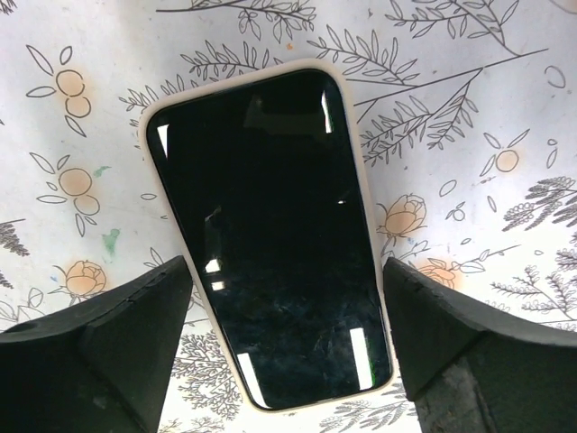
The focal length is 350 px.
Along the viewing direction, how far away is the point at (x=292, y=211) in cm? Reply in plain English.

From where the picture was taken, the point at (x=292, y=211) is about 13.3 centimetres away.

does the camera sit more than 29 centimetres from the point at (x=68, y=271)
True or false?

false

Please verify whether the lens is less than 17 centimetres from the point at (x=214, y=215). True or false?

true

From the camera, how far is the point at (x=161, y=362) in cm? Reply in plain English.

The depth of the point at (x=161, y=362) is 11.5 centimetres.

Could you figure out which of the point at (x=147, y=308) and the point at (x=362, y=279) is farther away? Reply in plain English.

From the camera's viewpoint, the farther of the point at (x=147, y=308) and the point at (x=362, y=279) is the point at (x=362, y=279).

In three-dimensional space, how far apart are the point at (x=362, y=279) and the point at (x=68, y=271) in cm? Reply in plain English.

The estimated distance from the point at (x=68, y=271) to the point at (x=362, y=279) is 12.6 centimetres.

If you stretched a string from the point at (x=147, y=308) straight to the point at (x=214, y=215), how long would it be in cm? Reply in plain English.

Between the point at (x=147, y=308) and the point at (x=214, y=215), the distance is 4.3 centimetres.

